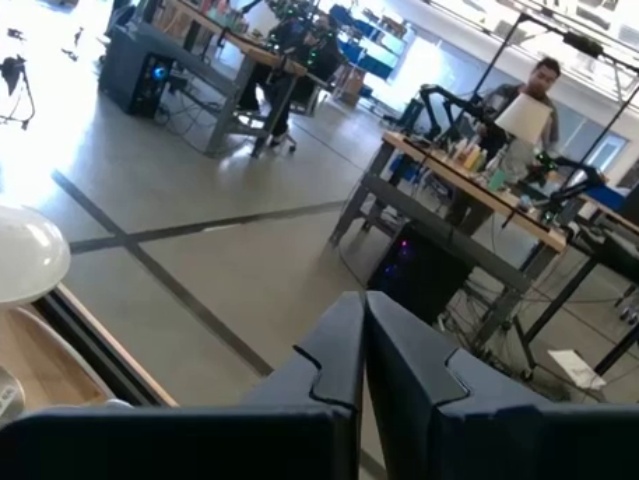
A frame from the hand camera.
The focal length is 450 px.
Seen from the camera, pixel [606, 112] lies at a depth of 386.3 cm.
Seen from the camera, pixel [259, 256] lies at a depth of 248.9 cm.
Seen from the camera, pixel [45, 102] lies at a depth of 281.9 cm.
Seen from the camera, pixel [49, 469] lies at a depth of 3.6 cm.
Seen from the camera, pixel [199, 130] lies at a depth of 349.3 cm.
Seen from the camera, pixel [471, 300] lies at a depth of 290.2 cm.
